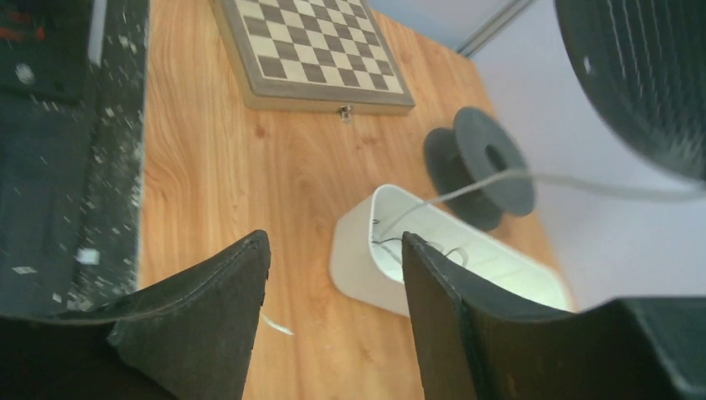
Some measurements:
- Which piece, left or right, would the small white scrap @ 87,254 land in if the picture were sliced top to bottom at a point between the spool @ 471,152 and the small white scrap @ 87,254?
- Left.
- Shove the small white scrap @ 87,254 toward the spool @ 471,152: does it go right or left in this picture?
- Right.
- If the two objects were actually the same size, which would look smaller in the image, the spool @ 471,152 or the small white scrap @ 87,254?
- The spool.
